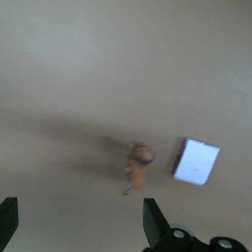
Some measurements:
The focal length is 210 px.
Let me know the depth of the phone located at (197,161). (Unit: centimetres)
~43.8 centimetres
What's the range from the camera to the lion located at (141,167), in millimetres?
~396 millimetres
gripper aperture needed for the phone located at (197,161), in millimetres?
~80 millimetres
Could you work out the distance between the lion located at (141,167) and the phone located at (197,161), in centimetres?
~13.3 centimetres
